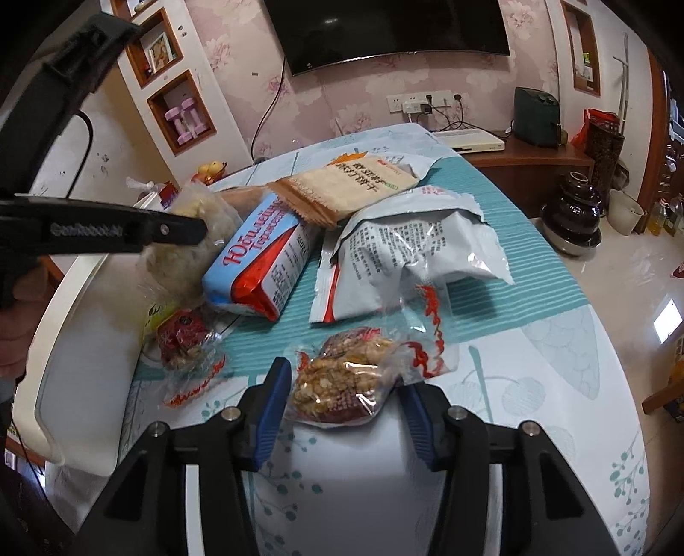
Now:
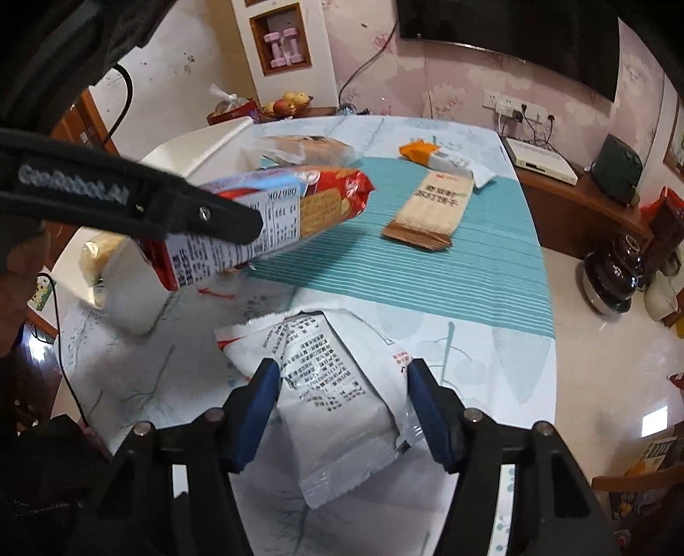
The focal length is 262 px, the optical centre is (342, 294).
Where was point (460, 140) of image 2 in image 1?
[384, 142]
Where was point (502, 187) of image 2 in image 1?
[447, 169]
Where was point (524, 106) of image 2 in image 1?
[428, 96]
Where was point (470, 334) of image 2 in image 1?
[502, 349]
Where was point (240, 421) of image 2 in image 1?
on the gripper
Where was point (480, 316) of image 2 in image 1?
[502, 321]
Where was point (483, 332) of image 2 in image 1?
[516, 340]
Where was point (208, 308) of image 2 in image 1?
hidden
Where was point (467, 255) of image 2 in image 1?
hidden
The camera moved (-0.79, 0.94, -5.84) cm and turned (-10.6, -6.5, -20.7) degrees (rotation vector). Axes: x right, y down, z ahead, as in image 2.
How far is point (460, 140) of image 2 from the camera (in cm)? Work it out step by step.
Match in image 1: (384, 142)
Lens distortion: too large to triangulate
Depth by eye ~ 34.5 cm
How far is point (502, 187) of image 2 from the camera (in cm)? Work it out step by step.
Match in image 1: (447, 169)
Lens distortion: too large to triangulate
Depth by eye ~ 26.4 cm
